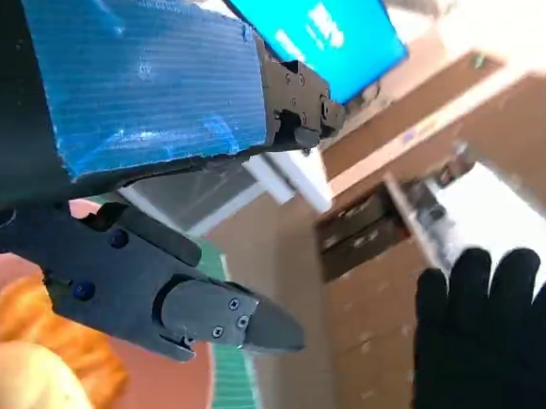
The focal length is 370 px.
What's the camera's distance to the spot at 395,310? A rough figure will do. Write numbers in words.
seven feet
I'd like the distance from the camera to the spot at 327,196. A rough figure will do. Write numbers in words.
four feet
The spot at 439,251 is how far from the spot at 226,368? A rough figure will do. Write numbers in words.
eight feet
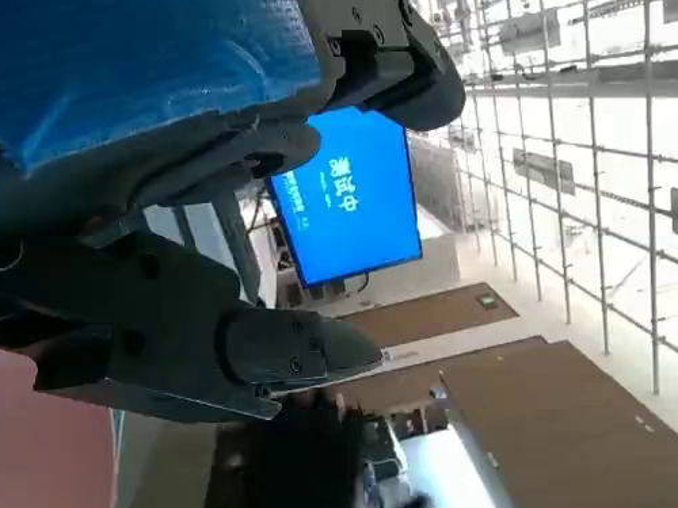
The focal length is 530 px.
What's the camera's distance to the spot at 366,160? A rough figure will do. Write numbers in words.
four feet
I'd like the distance from the camera to the spot at 639,111. A rough figure will do. Write numbers in words.
eleven feet
The spot at 391,213 is how far from the spot at 659,481? A rough figure will do. Write numbers in words.
seven feet
